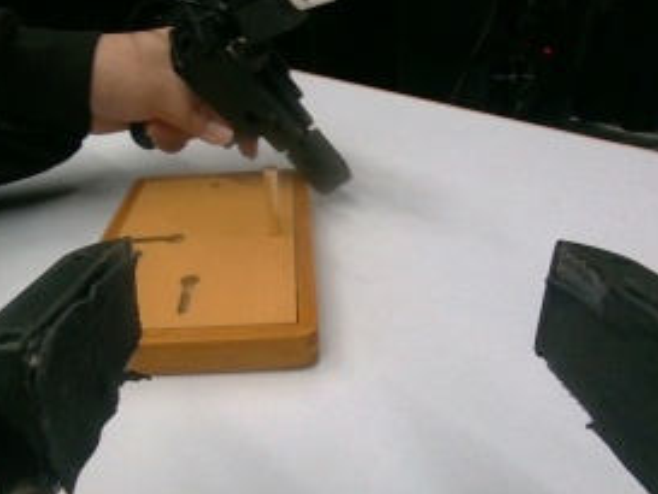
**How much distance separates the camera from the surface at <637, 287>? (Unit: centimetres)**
7.9 centimetres

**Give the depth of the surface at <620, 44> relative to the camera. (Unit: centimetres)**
150.2 centimetres

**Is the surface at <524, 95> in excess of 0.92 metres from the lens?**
yes

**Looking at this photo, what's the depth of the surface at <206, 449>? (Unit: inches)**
7.8 inches

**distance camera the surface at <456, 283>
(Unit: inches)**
11.3 inches

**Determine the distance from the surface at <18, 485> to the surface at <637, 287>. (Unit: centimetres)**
9.1 centimetres

